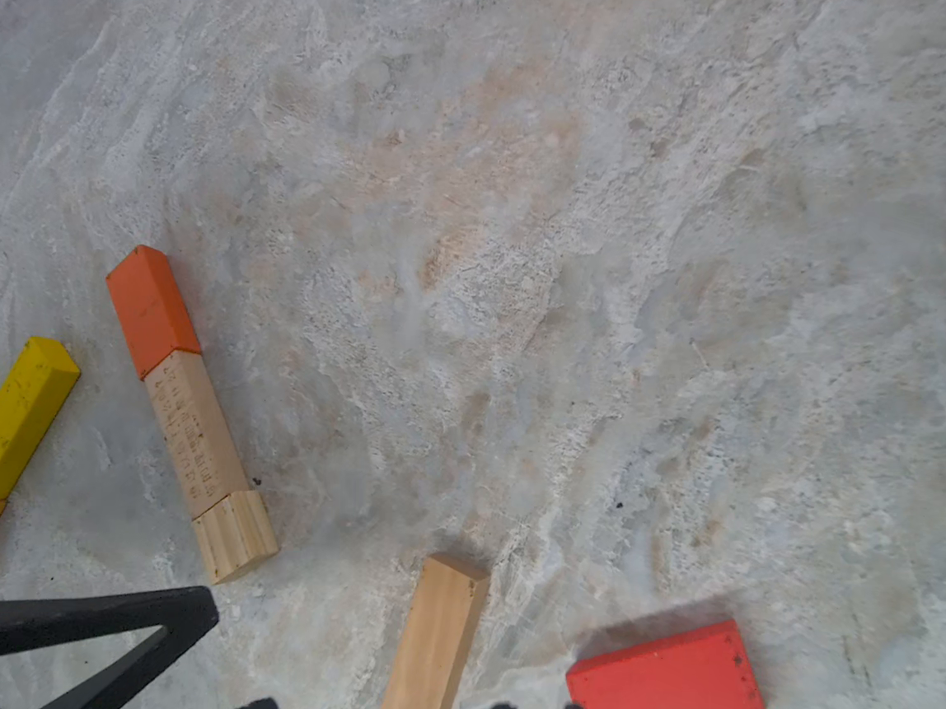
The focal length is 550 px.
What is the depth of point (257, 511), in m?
0.257
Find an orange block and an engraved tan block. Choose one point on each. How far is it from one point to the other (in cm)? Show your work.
Orange block: pixel (145, 295), depth ~ 27.9 cm
Engraved tan block: pixel (211, 477), depth ~ 25.6 cm
Gap across the image ~ 9.5 cm
Depth gap = 27.9 - 25.6 = 2.3 cm
Distance = sqrt(gap across the image**2 + depth gap**2) = sqrt(9.5**2 + 2.3**2) = 9.8 cm
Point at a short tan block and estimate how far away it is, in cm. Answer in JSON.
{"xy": [453, 587], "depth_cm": 21.5}
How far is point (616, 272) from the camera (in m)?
0.216
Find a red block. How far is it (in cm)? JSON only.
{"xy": [667, 693], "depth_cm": 18.4}
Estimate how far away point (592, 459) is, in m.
0.214
